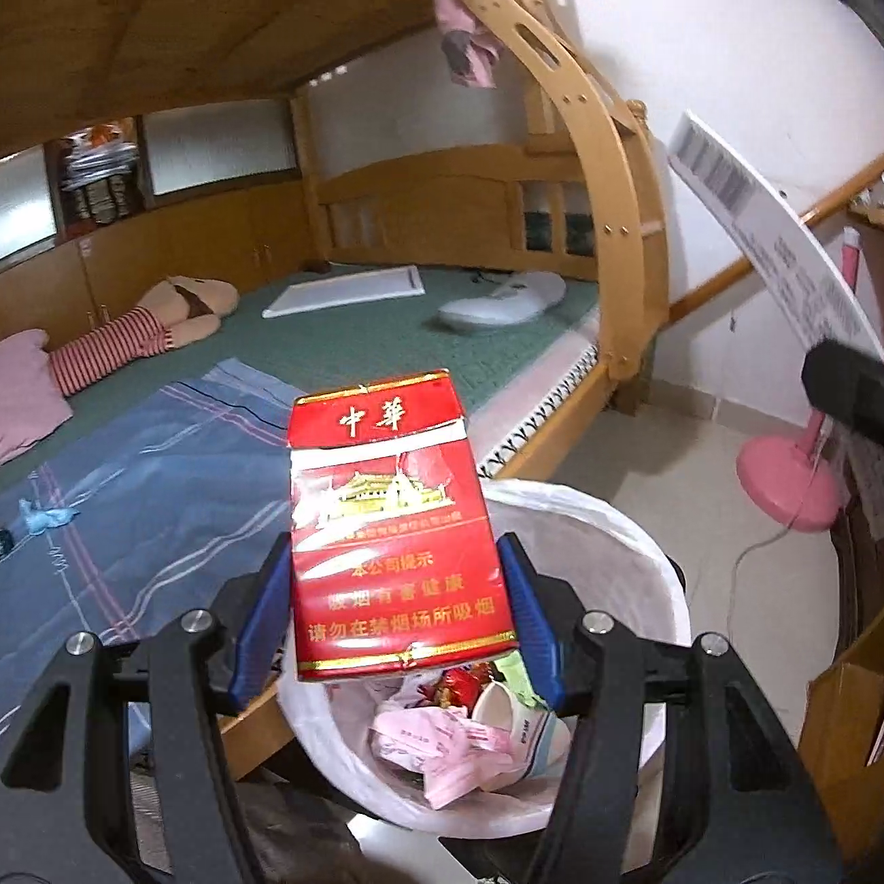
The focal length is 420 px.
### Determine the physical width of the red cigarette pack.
5.4 cm

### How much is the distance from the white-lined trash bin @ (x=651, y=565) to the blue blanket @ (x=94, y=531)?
63.4 cm

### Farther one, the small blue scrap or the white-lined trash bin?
The small blue scrap

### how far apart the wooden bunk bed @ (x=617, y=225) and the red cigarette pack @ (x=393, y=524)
74.4 cm

